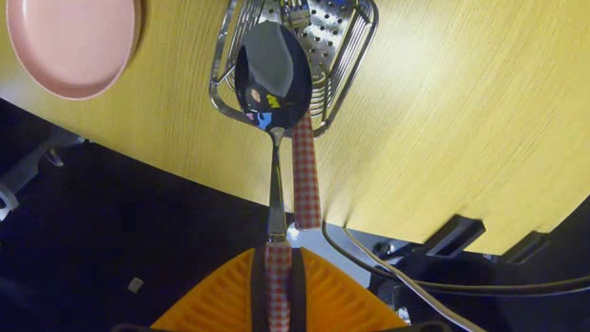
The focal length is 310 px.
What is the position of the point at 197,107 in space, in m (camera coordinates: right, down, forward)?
(-0.097, -0.065, 0.294)

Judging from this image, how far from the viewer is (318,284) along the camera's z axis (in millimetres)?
111

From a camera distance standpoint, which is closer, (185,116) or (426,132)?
(426,132)

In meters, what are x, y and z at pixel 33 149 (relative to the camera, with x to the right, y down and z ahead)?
(-1.123, -0.040, 1.006)

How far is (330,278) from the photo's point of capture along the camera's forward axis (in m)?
0.115

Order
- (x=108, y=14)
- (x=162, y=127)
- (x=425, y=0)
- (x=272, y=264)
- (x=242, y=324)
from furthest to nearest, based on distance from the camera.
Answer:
(x=162, y=127)
(x=108, y=14)
(x=425, y=0)
(x=272, y=264)
(x=242, y=324)

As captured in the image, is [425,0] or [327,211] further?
[327,211]

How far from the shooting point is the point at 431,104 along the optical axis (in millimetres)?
252

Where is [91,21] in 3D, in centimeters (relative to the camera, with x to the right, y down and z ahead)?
(-20.7, -16.2, 23.5)

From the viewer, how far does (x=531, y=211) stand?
326mm

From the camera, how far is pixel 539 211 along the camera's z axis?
12.77 inches

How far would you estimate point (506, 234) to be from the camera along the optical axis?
14.20 inches

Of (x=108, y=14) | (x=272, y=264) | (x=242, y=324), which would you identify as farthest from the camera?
(x=108, y=14)

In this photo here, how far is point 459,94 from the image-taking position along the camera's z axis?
0.241 m

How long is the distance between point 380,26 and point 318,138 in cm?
13.2

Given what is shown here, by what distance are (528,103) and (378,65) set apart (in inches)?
6.23

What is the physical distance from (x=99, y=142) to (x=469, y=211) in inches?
18.87

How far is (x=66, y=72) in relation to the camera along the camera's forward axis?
0.913ft

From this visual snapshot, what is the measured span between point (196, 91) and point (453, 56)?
23.6cm

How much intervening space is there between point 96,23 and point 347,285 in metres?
0.329

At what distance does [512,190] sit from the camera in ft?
1.003

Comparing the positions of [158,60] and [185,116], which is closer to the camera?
[158,60]

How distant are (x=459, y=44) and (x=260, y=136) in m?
0.209
